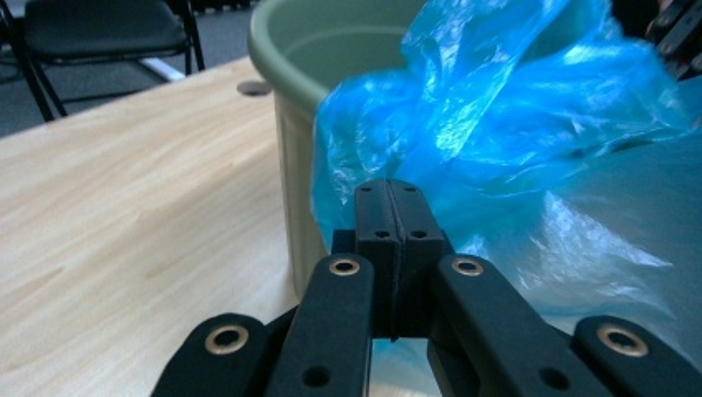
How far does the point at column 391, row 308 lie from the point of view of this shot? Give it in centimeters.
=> about 8.1 centimeters
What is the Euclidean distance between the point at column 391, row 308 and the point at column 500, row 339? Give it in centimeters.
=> about 3.1 centimeters
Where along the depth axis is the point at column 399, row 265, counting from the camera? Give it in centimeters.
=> about 8.0 centimeters
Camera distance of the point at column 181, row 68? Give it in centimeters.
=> about 163.1 centimeters
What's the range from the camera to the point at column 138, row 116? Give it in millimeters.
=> about 428 millimeters
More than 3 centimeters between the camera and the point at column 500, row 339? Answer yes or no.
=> yes
